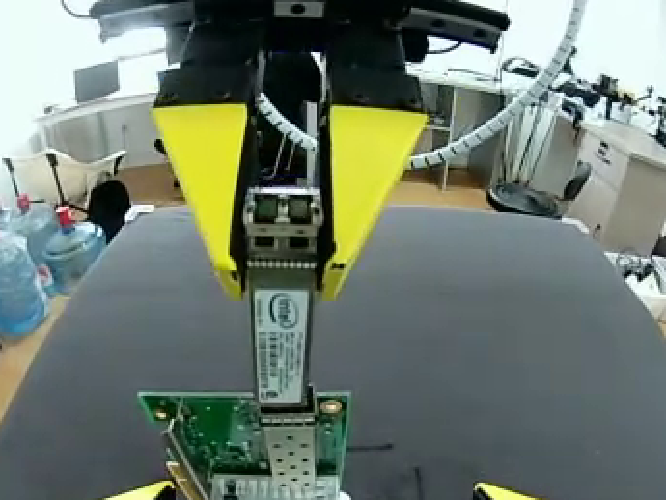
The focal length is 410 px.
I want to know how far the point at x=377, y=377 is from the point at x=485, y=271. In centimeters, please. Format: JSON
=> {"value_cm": 20.9}
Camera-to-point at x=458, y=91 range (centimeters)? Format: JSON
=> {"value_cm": 242.8}
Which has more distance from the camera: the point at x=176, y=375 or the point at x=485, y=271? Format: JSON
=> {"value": "point at x=485, y=271"}
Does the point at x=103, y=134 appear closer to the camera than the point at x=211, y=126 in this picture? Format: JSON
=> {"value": false}
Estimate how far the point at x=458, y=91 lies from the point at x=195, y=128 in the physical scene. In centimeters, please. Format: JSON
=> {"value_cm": 267.2}
